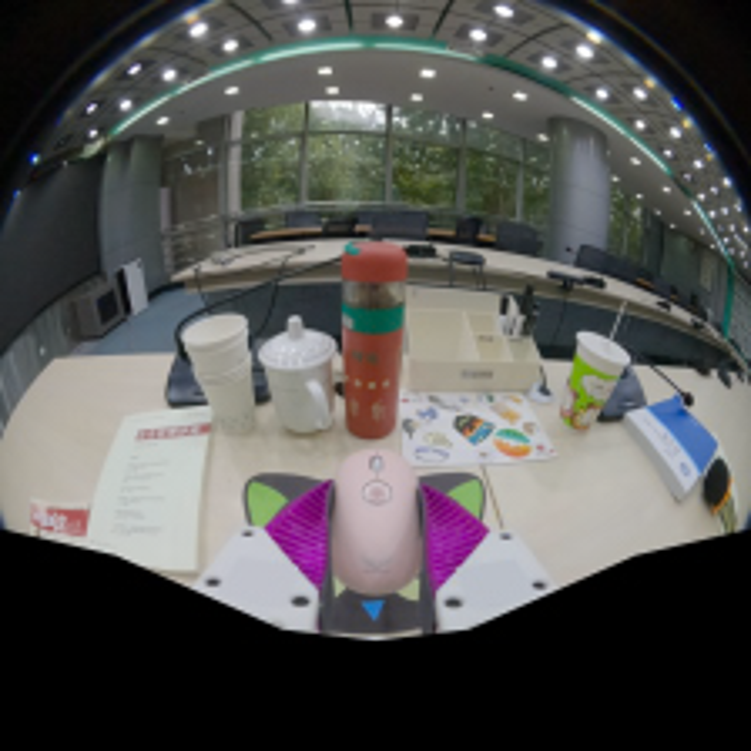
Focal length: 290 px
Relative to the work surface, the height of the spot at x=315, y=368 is ten centimetres.
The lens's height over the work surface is twenty-six centimetres.
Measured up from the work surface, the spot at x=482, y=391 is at zero centimetres.
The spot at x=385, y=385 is eight centimetres above the work surface.
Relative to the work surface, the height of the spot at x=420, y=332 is seven centimetres.
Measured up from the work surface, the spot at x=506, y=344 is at seven centimetres.
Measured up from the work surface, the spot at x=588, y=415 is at four centimetres.
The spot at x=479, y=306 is ten centimetres above the work surface.
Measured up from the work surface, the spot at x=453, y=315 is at nine centimetres.
